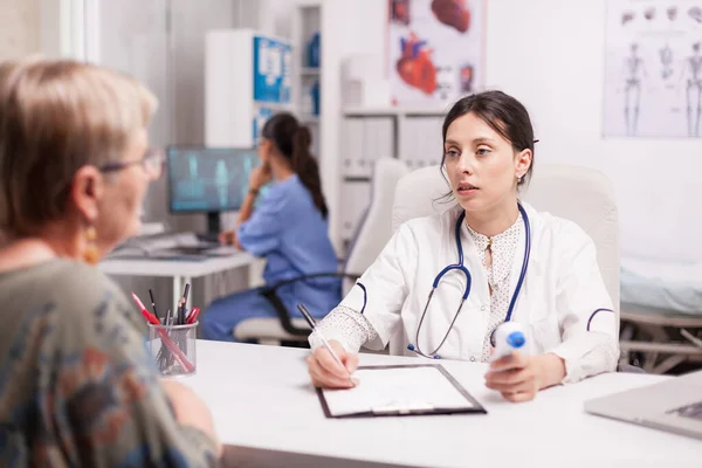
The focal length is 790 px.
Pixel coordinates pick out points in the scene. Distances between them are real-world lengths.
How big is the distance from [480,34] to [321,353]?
4156mm

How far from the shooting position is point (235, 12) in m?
5.37

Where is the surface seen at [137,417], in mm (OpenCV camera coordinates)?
(-192, 165, 710)

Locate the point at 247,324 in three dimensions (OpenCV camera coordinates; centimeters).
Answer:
(-40, 35, 306)

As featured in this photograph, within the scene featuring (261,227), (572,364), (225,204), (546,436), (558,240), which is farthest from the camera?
(225,204)

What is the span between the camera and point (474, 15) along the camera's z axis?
16.7 feet

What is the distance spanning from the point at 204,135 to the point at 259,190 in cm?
128

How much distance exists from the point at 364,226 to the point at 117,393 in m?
2.22

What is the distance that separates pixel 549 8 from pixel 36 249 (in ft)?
15.1

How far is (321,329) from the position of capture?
1569mm

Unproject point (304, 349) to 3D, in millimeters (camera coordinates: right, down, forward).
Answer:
(-90, 224, 1532)

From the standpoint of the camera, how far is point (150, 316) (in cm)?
141

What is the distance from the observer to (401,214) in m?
1.92

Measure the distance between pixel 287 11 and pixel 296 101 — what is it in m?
0.65

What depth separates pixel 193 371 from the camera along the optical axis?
1370 mm

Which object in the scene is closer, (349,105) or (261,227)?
(261,227)

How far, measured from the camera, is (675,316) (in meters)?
3.08

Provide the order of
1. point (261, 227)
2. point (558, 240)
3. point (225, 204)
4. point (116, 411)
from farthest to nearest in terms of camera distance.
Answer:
point (225, 204) > point (261, 227) > point (558, 240) > point (116, 411)

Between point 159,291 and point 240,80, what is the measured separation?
1.26m

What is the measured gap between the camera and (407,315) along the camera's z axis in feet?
5.61

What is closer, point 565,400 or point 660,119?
point 565,400

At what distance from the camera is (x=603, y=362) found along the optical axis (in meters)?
1.42

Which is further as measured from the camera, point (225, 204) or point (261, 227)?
point (225, 204)
